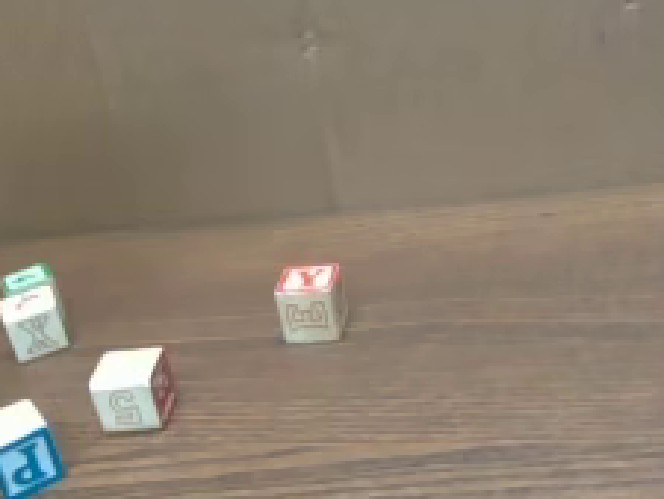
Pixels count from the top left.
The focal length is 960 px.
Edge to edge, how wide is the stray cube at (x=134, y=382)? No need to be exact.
4cm
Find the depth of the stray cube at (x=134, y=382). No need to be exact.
45cm
